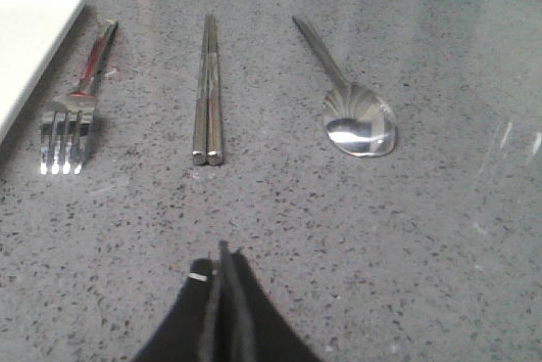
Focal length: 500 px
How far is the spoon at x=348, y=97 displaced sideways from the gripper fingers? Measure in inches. right: 2.8 in
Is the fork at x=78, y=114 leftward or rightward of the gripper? left
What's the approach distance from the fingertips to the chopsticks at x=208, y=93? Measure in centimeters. about 17.7 cm
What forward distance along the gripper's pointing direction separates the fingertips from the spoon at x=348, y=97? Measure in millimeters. about 178 mm
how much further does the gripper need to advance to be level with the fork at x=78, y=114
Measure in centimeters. about 13.7 cm
